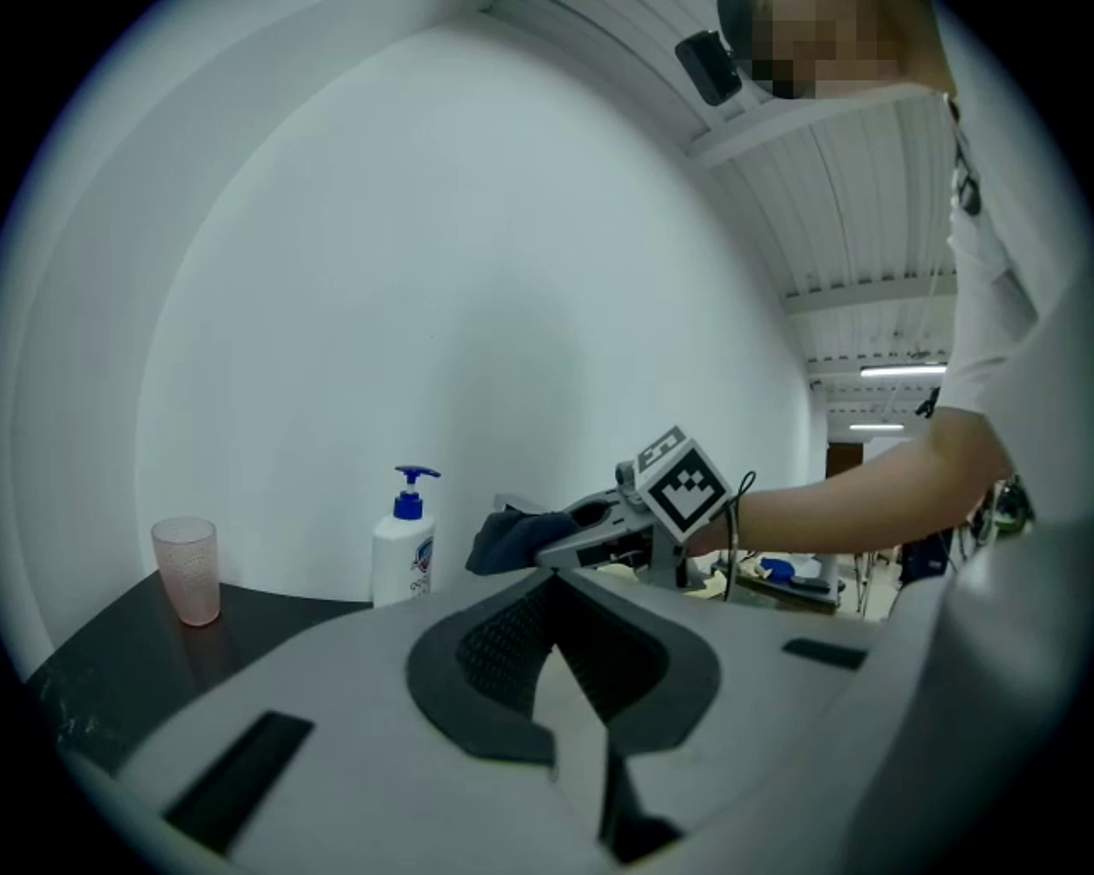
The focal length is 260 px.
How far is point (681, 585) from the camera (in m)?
0.227
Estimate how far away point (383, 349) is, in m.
0.303
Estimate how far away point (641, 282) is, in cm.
57.5
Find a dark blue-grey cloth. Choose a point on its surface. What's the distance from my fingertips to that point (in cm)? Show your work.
Where the fingertips would meet: at (566, 555), depth ≈ 11.0 cm
Dark blue-grey cloth: at (510, 539), depth ≈ 23.1 cm
Forward = object depth - fingertip depth = 23.1 - 11.0 = 12.1 cm
Right of the fingertips ≈ -4.4 cm
Down from the fingertips ≈ 4.2 cm
Distance = √(forward² + right² + down²) = √(12.1² + (-4.4)² + 4.2²) = 13.5 cm
